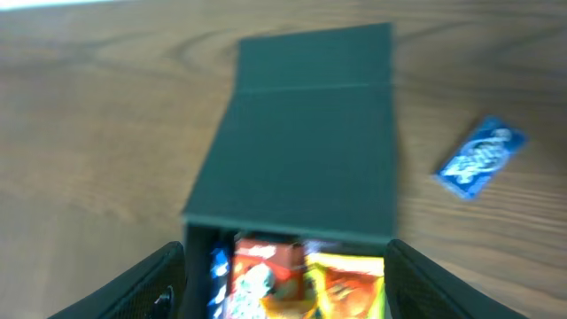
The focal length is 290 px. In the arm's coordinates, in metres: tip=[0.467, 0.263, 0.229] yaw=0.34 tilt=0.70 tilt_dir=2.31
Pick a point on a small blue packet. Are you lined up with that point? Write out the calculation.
Small blue packet: at (494, 142)
Going straight down, the gripper lands at: (340, 235)
Offset right in the picture ≈ 0.139 m
Offset up in the picture ≈ 0.084 m
Picture right, in the arm's axes = (cos(yaw), sin(yaw)) = (cos(0.34), sin(0.34)) = (0.943, 0.333)
Picture up, in the arm's axes = (-sin(yaw), cos(yaw)) = (-0.333, 0.943)
Move = offset right × picture right + offset up × picture up = 0.139 × (0.943, 0.333) + 0.084 × (-0.333, 0.943) = (0.103, 0.125) m
Target = tip + move = (0.467, 0.263) + (0.103, 0.125) = (0.570, 0.388) m
Distance to move = √(0.103² + 0.125²) = 0.162 m
Lined up (within 0.02 m)? 0.162 ≥ 0.02, so no
